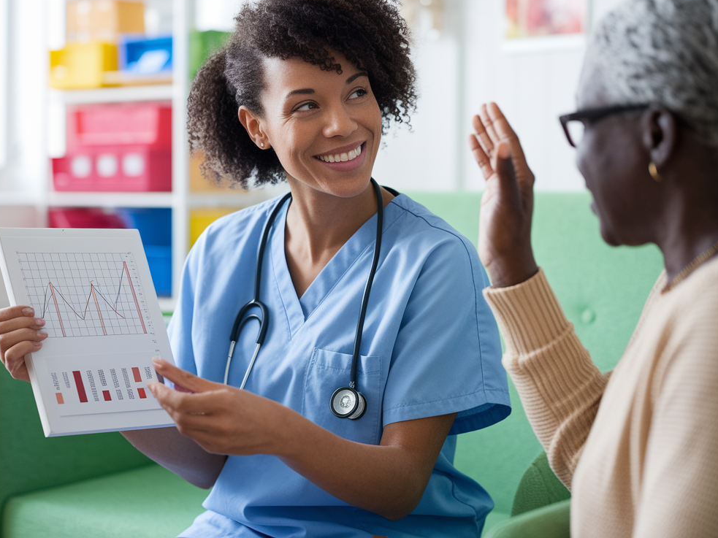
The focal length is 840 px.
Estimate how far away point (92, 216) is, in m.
3.174
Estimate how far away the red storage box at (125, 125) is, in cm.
297.9
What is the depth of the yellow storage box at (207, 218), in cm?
290.4
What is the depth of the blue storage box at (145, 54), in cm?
295.9
